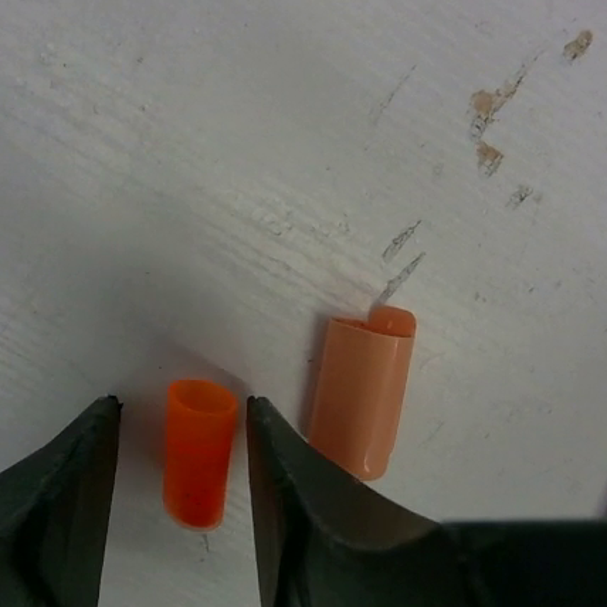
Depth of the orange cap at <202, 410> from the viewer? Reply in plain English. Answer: The range from the camera to the orange cap at <202, 410> is 138 mm.
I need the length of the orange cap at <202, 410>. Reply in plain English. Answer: At its longest, the orange cap at <202, 410> measures roughly 37 mm.
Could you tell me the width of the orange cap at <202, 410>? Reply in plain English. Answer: The real width of the orange cap at <202, 410> is roughly 16 mm.
